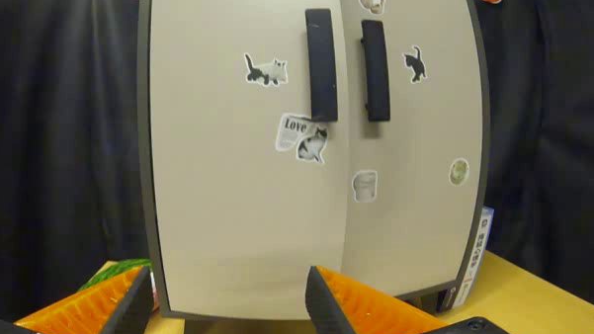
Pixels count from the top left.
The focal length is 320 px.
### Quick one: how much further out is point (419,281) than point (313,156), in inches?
Around 5.9 in deeper.

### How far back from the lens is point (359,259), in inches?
The depth is 18.2 in.

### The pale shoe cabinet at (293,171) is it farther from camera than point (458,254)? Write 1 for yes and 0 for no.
0

